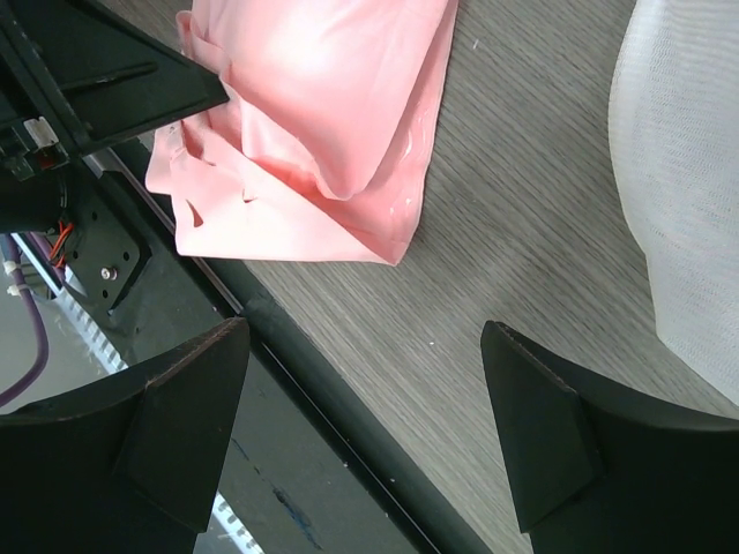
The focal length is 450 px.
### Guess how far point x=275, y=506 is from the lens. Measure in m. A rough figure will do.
0.30 metres.

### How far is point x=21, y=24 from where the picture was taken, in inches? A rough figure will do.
6 inches.

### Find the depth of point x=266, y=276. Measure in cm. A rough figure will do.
27 centimetres.

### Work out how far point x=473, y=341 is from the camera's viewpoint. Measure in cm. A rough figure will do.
23 centimetres.

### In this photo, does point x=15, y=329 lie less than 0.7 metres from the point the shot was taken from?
Yes.

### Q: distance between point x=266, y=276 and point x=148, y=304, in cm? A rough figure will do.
11 centimetres.

